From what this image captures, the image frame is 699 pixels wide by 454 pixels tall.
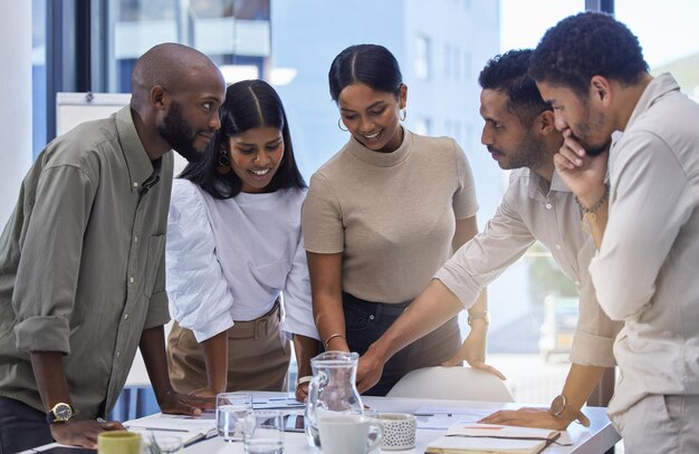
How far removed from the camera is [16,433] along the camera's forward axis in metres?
2.10

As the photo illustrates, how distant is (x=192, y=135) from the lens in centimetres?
229

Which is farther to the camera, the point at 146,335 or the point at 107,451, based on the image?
the point at 146,335

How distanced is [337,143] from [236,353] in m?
1.94

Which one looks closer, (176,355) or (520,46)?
(176,355)

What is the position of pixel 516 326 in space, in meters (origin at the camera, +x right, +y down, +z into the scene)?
(0.78, 0.47, 4.39)

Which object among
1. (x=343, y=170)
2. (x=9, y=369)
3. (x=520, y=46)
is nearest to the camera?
(x=9, y=369)

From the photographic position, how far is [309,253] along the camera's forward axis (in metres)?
2.71

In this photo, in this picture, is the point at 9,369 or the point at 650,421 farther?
the point at 9,369

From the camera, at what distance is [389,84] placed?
2648 millimetres

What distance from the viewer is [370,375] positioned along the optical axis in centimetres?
249

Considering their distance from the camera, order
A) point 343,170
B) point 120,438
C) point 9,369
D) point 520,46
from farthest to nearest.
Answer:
point 520,46 > point 343,170 > point 9,369 > point 120,438

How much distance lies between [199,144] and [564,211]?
3.03 feet

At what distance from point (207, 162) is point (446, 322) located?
2.85 feet

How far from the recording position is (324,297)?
8.70 feet

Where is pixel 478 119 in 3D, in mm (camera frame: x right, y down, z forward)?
(599, -498, 4352)

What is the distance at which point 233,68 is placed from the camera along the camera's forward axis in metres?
4.59

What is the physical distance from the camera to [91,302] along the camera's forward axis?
2.15 meters

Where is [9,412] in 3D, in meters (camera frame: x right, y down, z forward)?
(-0.76, 0.42, 2.11)

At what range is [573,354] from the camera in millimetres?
2244

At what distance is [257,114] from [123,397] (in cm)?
235

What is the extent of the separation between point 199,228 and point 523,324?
2.20 metres

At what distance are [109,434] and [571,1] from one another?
3351mm
